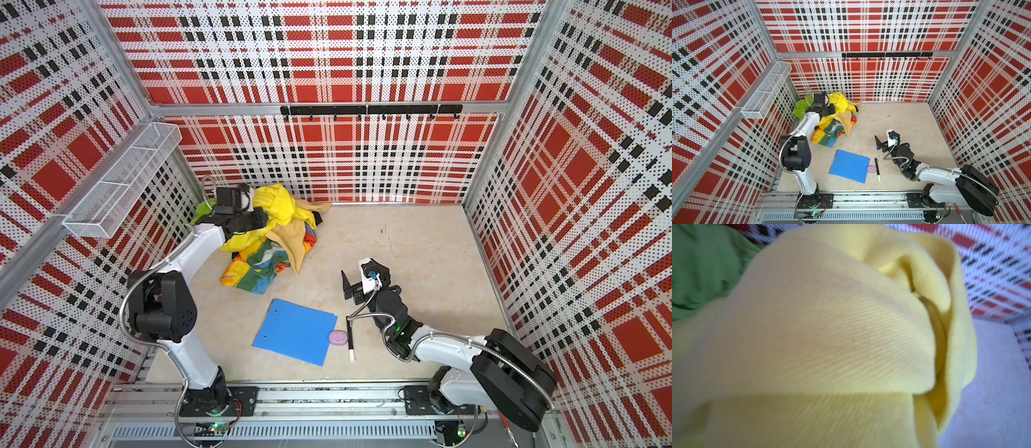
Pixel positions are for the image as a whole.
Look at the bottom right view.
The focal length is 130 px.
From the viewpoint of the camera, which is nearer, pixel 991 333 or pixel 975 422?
pixel 975 422

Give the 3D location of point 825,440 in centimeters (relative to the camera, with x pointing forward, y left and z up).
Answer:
(4.4, 1.0, -3.4)

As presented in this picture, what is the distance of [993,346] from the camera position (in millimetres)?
485

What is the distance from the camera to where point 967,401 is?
1.195 feet

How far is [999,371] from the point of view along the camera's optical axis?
45.3 centimetres

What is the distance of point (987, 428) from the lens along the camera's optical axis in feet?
1.179

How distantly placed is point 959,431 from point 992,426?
139 millimetres

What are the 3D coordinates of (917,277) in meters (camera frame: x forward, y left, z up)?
(0.069, -0.035, 0.029)

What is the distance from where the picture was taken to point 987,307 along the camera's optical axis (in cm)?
52.2

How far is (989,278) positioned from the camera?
0.393 meters

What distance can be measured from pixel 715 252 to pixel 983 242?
1.665 ft

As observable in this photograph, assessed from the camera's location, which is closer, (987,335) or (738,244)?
(738,244)

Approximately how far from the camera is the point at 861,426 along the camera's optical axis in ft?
0.151

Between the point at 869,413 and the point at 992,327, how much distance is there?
2.439 feet

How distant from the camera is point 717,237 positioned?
0.556ft

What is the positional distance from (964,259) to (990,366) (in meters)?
0.369
